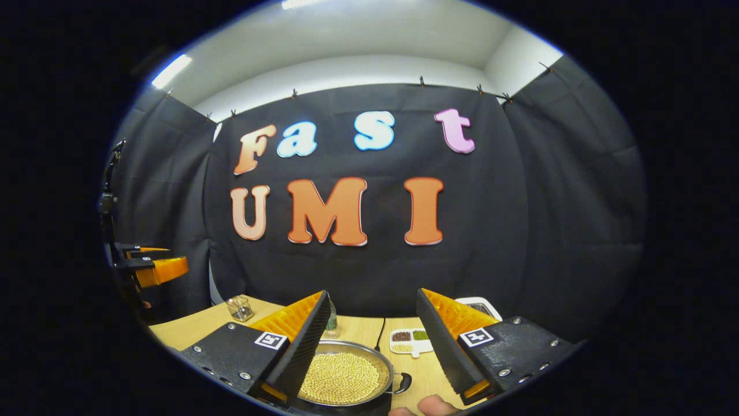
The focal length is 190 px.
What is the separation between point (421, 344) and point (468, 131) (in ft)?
3.130

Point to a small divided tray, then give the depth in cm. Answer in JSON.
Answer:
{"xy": [409, 340], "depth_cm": 45.4}

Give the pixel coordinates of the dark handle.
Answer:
[404,382]

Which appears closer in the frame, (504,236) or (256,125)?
(504,236)

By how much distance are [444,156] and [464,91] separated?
50.0cm

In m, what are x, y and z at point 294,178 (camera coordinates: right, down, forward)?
(-0.331, -0.165, 0.748)

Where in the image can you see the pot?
[344, 375]

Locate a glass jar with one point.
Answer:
(238, 308)

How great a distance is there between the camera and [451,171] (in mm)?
677

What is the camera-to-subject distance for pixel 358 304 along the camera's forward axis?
74.0cm

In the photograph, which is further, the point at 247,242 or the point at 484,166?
the point at 247,242

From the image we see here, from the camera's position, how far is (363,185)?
71.5cm

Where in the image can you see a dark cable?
(380, 333)

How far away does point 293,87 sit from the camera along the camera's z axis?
86.0 centimetres

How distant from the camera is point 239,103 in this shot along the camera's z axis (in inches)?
37.91

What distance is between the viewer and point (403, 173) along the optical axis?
69.9 centimetres

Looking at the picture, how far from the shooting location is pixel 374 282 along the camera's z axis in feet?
2.409

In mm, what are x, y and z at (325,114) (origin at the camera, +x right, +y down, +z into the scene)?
(-210, -522, 750)

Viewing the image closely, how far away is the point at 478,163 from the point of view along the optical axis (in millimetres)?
659

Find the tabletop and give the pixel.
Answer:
(190, 331)

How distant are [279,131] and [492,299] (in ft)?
4.618

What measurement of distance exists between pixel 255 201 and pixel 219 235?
374 millimetres
